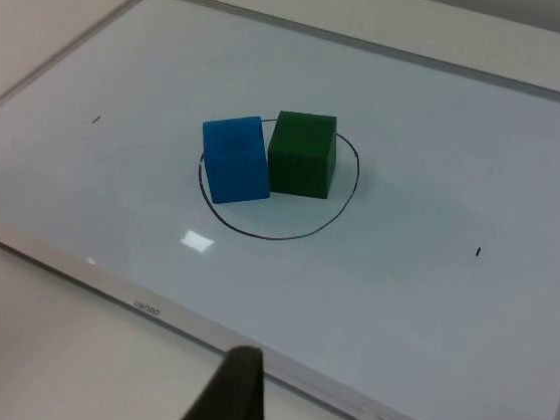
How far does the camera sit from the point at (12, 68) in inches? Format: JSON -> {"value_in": 26.3}
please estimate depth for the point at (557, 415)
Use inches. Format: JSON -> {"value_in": 15.1}
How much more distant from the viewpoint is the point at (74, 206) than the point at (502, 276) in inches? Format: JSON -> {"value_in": 2.8}
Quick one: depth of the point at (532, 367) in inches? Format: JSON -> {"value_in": 16.0}
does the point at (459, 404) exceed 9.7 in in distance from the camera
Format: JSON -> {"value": true}
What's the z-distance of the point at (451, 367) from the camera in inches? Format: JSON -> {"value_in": 16.0}
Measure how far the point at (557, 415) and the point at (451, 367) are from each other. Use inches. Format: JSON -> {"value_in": 2.7}
